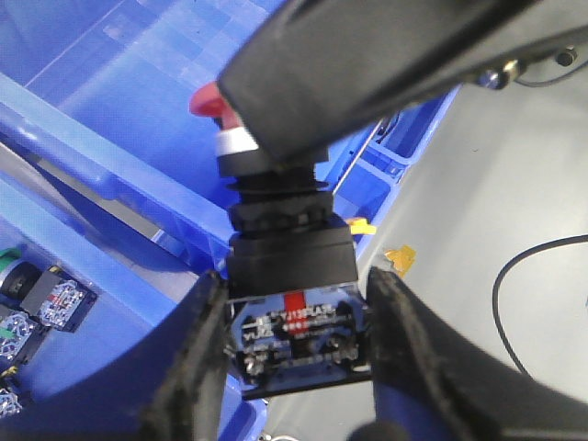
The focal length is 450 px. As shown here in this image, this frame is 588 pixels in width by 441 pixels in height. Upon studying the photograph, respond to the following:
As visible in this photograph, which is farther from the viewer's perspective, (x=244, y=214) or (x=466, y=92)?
(x=466, y=92)

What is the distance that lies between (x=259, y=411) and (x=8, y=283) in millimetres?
483

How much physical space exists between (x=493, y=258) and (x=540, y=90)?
62.5cm

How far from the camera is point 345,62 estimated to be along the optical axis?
0.267ft

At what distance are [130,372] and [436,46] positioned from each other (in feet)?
0.248

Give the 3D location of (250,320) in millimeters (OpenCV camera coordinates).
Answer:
(-10, 28, 106)

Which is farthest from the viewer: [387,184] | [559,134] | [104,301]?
[559,134]

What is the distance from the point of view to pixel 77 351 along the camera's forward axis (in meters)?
0.360

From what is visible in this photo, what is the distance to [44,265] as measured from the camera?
360 mm

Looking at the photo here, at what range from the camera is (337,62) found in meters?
0.082

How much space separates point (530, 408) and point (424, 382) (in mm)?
20

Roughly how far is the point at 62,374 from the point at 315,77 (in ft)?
1.193

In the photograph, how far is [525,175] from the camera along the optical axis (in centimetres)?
132.6

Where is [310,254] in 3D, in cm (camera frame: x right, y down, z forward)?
(0.4, 1.3, 10.5)

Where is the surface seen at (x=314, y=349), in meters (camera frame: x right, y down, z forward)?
(0.005, 0.035, 0.107)

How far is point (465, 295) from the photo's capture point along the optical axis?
3.825 feet

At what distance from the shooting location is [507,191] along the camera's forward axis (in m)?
1.302

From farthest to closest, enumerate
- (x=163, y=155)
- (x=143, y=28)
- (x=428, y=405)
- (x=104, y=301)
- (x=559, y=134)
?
(x=559, y=134) → (x=143, y=28) → (x=163, y=155) → (x=104, y=301) → (x=428, y=405)

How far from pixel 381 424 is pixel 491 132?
1473mm

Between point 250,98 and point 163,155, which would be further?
point 163,155

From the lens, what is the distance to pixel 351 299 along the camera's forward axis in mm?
107

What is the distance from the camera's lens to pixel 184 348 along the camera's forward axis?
0.259 feet
